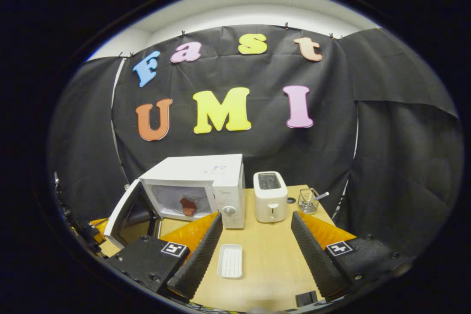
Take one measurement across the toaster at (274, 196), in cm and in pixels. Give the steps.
Actual span ≈ 11.7 cm
Opposite edges: (255, 198), (287, 195)
Span in pixels = √((287 − 255)² + (198 − 195)²) = 32 px
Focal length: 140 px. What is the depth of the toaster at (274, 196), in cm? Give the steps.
Distance = focal length × actual span ÷ span in pixels = 140 × 11.7 ÷ 32 = 51.2 cm
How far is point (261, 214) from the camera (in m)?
0.51
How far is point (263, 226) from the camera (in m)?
0.49
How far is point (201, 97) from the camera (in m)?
0.77
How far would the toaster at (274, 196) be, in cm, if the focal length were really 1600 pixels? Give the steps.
Distance = focal length × actual span ÷ span in pixels = 1600 × 11.7 ÷ 32 = 585.0 cm
